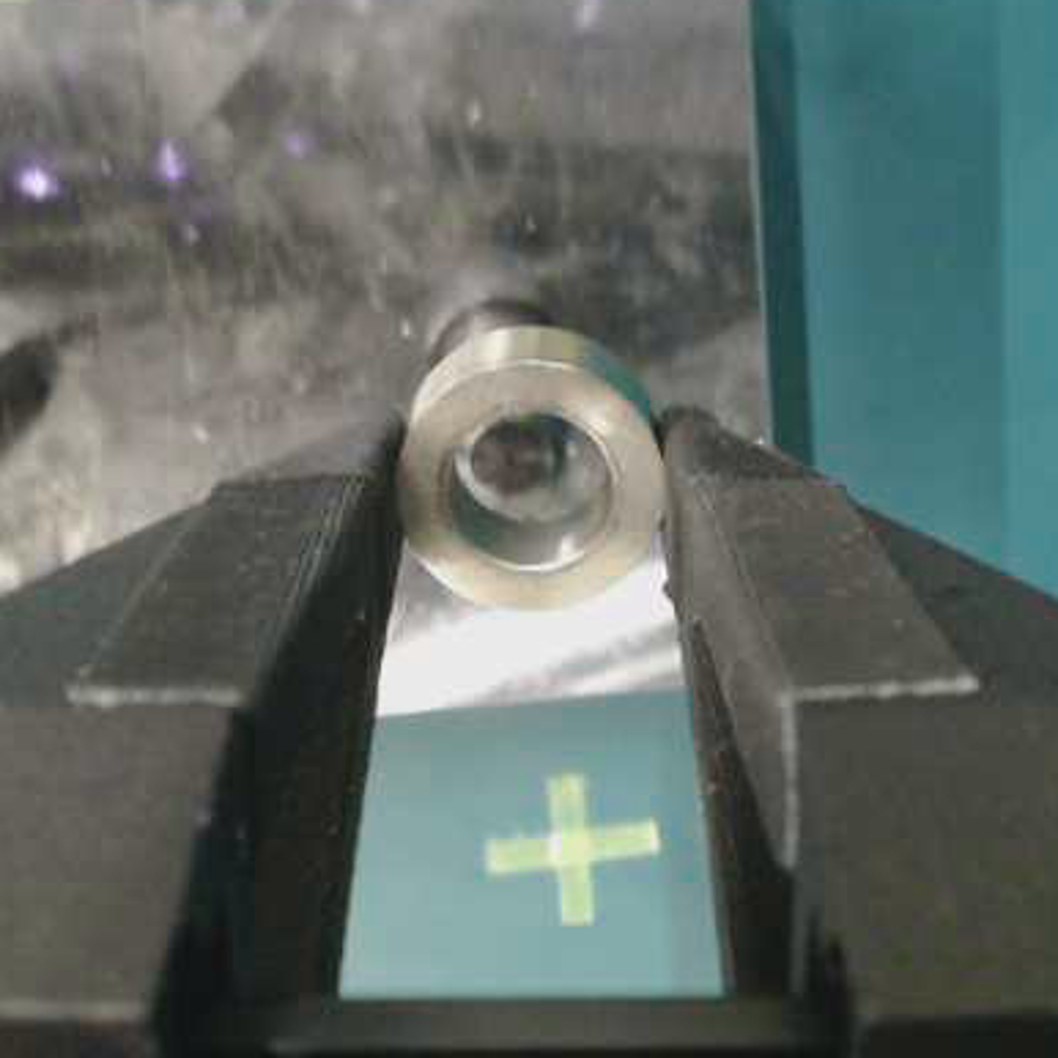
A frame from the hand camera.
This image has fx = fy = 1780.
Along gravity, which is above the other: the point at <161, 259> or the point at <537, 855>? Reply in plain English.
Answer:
The point at <161, 259> is higher.
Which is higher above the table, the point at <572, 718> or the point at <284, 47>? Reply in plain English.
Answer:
It's the point at <284, 47>.
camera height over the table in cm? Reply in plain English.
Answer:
The camera is at 25 cm.
